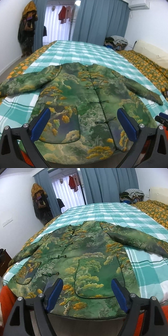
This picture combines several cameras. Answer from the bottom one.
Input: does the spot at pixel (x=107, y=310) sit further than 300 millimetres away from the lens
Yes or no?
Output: No
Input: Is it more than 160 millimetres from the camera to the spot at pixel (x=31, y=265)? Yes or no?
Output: Yes
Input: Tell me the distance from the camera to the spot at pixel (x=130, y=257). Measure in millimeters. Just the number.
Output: 276
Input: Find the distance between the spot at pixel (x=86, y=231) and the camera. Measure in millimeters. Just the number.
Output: 467
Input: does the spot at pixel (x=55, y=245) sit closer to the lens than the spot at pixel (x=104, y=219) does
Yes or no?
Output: Yes
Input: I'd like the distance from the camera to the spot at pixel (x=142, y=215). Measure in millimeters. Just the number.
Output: 652
